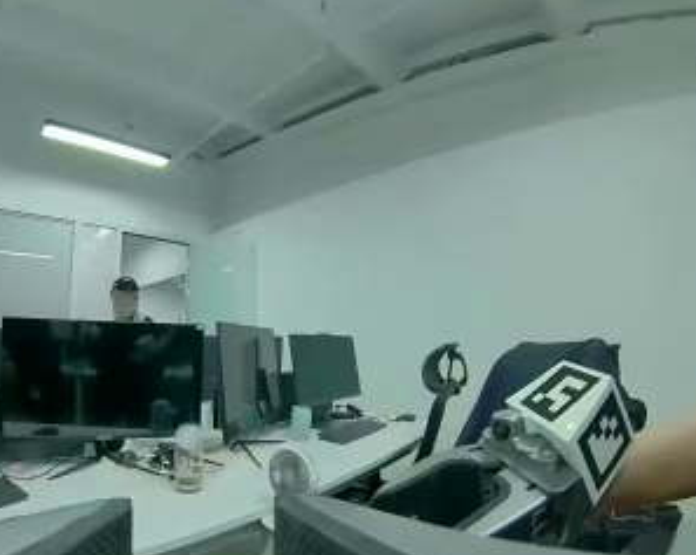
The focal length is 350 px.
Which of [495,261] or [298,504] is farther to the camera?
[495,261]

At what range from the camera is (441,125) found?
311.3 cm

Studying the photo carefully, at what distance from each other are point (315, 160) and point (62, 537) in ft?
12.584

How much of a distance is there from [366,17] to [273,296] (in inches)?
100.75

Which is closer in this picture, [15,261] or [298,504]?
[298,504]

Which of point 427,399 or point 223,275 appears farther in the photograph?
point 223,275

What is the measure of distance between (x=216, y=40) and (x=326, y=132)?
1404mm

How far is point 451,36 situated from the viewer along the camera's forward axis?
9.672 ft

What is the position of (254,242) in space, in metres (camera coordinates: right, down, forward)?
(-0.995, -0.401, 3.806)

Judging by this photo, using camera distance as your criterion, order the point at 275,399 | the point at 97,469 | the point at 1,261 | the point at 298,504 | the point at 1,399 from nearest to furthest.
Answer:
the point at 298,504 < the point at 1,399 < the point at 97,469 < the point at 275,399 < the point at 1,261

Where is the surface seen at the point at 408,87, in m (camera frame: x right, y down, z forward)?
(0.623, -1.695, 3.230)

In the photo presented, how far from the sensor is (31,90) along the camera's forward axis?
2.425m

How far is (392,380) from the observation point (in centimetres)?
285.0

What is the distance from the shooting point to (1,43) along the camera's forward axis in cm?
178.5

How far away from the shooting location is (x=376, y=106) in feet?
11.231

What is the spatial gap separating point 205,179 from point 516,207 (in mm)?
3499

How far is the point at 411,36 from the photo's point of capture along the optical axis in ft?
9.638

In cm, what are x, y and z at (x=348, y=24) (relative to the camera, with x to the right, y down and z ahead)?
(12.6, -192.0, 255.7)

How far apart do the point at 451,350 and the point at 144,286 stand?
326.9 centimetres

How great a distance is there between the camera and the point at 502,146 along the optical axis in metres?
2.838

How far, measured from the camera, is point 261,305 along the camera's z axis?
3.581 m

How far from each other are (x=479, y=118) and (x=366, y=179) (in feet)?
3.513

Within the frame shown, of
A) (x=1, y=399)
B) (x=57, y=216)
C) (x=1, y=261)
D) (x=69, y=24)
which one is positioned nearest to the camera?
(x=1, y=399)
